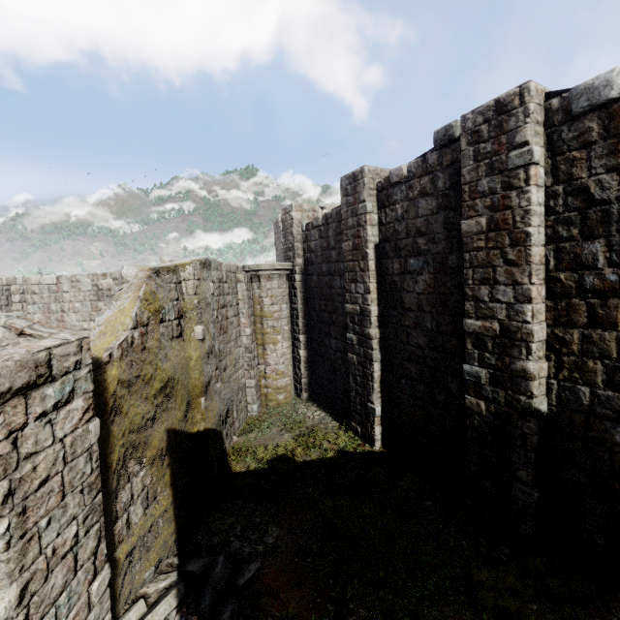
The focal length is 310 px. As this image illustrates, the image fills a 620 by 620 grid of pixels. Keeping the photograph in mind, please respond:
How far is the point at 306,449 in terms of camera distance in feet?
32.4

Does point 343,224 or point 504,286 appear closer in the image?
point 504,286

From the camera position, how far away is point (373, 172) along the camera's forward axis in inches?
351

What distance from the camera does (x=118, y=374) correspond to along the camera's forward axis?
4949mm

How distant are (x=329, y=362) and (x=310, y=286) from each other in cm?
331

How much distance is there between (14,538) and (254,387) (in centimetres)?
977

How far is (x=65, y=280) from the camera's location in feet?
43.0

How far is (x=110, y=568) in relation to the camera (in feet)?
15.4

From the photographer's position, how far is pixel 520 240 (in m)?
5.38

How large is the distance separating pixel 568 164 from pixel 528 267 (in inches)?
67.9

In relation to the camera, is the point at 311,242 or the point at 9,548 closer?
the point at 9,548

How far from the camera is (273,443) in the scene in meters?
10.6

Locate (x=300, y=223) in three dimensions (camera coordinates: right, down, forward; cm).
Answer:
(-40, -375, 1339)

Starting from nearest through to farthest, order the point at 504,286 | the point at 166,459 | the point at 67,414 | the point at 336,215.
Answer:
the point at 67,414
the point at 504,286
the point at 166,459
the point at 336,215

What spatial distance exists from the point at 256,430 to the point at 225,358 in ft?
10.3

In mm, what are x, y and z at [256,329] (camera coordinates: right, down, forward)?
(-2324, 858, 13398)

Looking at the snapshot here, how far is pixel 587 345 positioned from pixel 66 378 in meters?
7.49

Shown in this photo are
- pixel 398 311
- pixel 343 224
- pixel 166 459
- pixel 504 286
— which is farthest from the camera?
pixel 343 224

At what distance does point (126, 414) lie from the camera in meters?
5.11

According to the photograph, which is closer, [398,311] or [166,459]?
[166,459]

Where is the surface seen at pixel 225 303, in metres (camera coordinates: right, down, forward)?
(-2.90, -0.22, 10.60)

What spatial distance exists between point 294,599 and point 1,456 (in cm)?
511

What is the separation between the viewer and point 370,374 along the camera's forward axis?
9375mm
